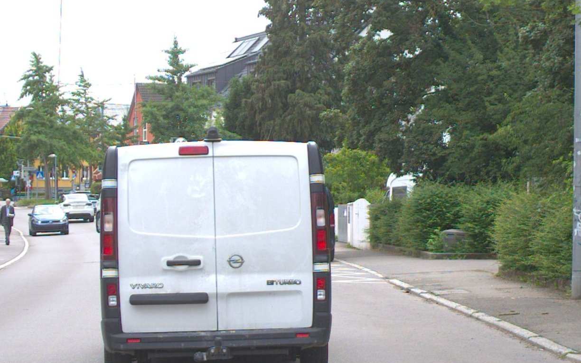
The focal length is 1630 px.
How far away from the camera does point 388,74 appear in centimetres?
4414

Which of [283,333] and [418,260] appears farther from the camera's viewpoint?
[418,260]

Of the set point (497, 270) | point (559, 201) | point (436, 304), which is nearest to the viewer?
point (436, 304)

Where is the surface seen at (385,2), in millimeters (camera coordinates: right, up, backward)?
(2473, 4629, -42345)

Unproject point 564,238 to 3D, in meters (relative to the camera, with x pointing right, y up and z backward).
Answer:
(4.33, -0.89, -25.74)

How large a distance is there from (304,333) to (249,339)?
44 centimetres

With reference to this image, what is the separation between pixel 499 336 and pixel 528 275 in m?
11.3

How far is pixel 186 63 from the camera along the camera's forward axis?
7160cm

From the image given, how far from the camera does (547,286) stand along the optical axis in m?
27.0

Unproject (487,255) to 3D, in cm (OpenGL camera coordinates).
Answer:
(458, -171, -3780)

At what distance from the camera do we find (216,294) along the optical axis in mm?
12318

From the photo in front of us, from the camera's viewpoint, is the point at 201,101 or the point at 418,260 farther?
the point at 201,101

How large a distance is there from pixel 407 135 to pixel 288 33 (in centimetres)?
3271

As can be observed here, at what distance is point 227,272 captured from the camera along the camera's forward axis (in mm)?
12343

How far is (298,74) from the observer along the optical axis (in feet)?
241

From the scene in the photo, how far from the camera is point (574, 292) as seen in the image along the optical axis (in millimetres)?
25635

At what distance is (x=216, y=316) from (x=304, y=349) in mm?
717

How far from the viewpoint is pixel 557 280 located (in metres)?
26.9

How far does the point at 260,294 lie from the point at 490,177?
1114 inches

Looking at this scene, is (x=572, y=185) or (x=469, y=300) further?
(x=572, y=185)

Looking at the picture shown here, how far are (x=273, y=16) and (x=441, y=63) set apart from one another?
33.5 meters

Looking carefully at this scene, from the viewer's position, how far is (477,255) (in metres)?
37.8

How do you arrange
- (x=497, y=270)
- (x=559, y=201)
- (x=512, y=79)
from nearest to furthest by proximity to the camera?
(x=559, y=201) < (x=497, y=270) < (x=512, y=79)
